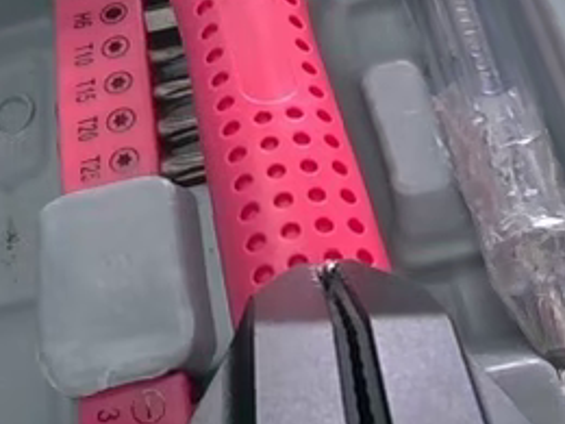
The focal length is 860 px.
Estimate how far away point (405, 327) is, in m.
0.075
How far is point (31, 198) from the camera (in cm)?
14.7
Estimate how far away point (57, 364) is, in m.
0.119
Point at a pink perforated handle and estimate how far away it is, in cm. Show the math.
Location: (261, 85)
Edges: (197, 111), (326, 79)
Apparent span = √((326 − 197)² + (111 − 79)²) = 133 px
True span ≈ 2.0 cm
Distance = focal length × true span ÷ apparent span = 860 × 2.0 ÷ 133 = 12.9 cm
